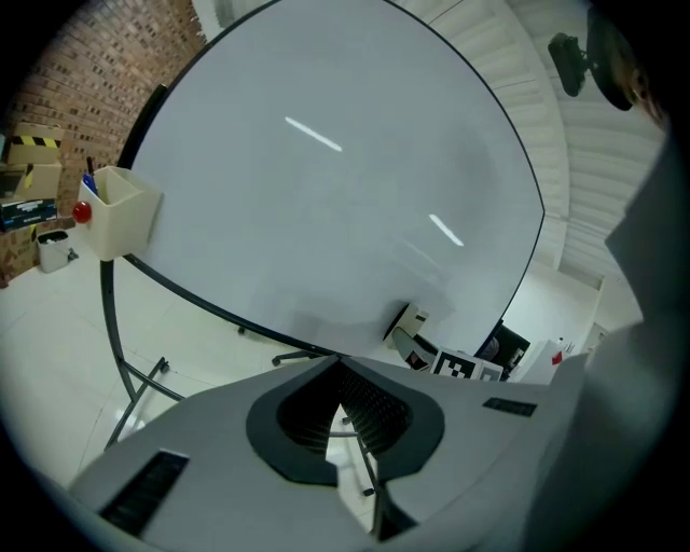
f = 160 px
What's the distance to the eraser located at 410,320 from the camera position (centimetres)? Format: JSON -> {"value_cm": 31.4}
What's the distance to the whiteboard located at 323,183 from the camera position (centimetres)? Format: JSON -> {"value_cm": 22.9}
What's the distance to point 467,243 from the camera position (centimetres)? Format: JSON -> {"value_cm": 33.2}
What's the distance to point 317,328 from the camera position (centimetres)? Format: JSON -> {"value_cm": 30.7}
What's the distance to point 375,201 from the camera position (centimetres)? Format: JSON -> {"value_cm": 25.4}
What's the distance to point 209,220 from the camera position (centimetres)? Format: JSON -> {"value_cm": 20.8}
